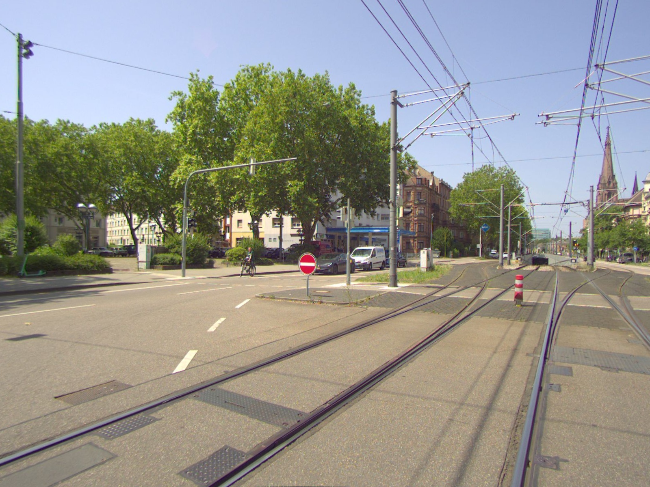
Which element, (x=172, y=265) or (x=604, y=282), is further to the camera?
(x=172, y=265)

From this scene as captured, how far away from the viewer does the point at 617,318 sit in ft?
29.6

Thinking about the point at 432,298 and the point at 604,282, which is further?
the point at 604,282

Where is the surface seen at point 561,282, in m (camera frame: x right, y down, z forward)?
(10.28, 1.63, 18.04)

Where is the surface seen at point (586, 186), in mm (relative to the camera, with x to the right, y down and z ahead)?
(24502, -5097, 39033)

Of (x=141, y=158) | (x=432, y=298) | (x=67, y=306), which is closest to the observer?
(x=67, y=306)

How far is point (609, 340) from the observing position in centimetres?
679

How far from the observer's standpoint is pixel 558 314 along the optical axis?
920cm

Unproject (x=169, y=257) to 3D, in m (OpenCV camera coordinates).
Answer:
(-10.40, 0.88, 26.19)

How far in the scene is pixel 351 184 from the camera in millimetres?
42815

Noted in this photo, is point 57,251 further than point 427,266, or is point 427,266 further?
point 427,266

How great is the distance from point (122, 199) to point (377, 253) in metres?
48.2

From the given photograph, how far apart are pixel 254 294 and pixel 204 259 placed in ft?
59.0

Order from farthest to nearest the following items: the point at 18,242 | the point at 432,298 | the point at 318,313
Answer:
the point at 18,242 → the point at 432,298 → the point at 318,313

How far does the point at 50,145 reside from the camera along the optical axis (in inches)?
1795

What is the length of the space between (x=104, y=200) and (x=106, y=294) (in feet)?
208

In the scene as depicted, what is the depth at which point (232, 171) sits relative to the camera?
44.2 metres

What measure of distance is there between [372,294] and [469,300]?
8.95ft

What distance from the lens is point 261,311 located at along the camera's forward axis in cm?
892

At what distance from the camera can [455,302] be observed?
1074 cm

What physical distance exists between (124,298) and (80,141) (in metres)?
46.1

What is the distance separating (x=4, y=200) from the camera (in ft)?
122

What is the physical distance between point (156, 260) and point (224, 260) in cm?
776
